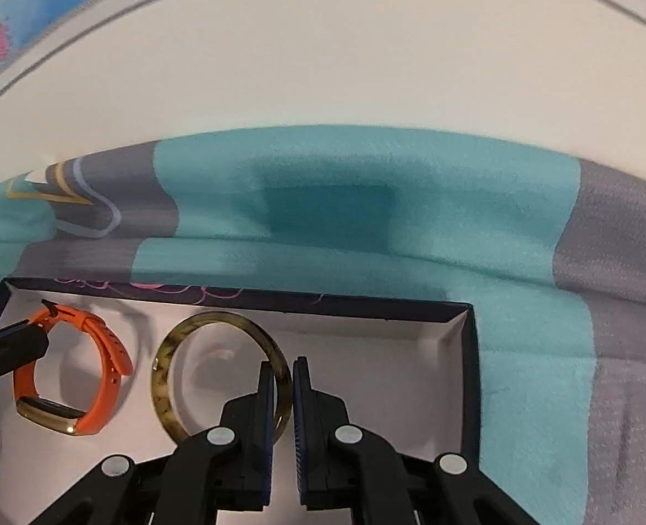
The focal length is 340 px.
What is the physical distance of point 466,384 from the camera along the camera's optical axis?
109mm

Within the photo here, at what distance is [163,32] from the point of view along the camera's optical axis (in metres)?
0.137

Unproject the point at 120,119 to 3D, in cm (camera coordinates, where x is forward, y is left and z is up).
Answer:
(18.8, 13.6, 10.4)

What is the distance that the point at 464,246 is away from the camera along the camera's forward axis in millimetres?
181

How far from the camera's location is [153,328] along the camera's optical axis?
0.151m

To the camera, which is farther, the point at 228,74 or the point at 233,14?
the point at 228,74

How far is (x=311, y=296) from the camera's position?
128 millimetres

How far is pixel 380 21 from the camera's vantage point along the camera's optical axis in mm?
124

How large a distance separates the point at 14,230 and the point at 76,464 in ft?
1.049

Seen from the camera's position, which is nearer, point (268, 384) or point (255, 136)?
point (268, 384)

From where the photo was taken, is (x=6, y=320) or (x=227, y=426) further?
(x=6, y=320)

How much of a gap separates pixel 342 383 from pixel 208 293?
2.69 inches

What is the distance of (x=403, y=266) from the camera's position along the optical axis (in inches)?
6.57

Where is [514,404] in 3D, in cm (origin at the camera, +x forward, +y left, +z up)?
(11.7, -8.3, -5.7)

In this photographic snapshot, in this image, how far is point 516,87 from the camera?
0.131 m

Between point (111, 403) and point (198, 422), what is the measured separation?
0.042m

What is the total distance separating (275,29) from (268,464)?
0.574 feet
